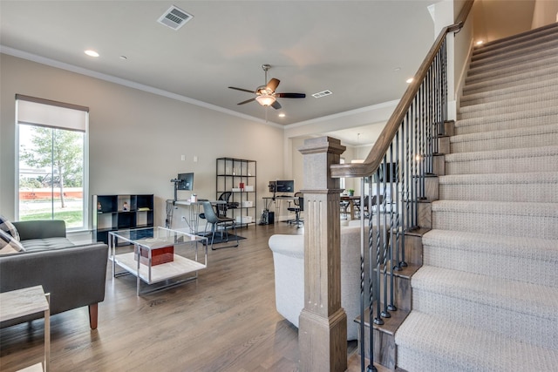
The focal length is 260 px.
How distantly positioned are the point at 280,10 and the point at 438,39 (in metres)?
1.69

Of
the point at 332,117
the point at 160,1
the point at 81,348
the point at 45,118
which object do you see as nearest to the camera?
the point at 81,348

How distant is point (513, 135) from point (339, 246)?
1923 mm

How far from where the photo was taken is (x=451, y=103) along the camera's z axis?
8.76 ft

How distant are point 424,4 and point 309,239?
322 cm

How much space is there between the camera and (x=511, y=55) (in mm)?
3471

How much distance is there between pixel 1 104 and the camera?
12.0 ft

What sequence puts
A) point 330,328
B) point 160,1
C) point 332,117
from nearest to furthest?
point 330,328, point 160,1, point 332,117

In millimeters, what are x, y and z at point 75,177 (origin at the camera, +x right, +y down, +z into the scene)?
(-3463, -148, 4352)

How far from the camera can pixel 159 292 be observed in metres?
2.57

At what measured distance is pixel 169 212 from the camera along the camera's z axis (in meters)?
5.53

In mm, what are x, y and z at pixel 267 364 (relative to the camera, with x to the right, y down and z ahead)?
(-70, 1069, 1530)

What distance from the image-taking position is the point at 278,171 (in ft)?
26.9

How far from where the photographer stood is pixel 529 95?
8.39 ft

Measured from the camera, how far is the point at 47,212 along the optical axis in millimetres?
4102

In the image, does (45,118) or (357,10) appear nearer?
(357,10)

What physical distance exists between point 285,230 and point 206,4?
474 cm

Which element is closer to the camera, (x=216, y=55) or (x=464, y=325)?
(x=464, y=325)

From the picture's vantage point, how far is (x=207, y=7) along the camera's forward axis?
2.86 meters

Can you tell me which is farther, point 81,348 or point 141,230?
point 141,230

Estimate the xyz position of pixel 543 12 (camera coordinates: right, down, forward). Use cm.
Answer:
(495, -325, 479)

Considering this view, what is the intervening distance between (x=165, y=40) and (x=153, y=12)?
1.83 feet

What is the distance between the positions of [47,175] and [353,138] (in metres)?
9.34
